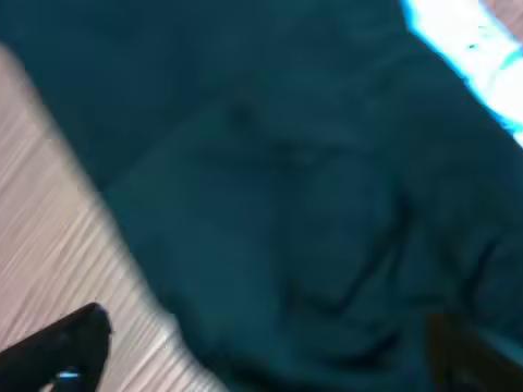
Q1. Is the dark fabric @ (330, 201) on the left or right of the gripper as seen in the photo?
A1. Right.

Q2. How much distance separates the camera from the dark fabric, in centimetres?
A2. 26 centimeters.

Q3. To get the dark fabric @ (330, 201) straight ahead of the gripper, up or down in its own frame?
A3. Down.

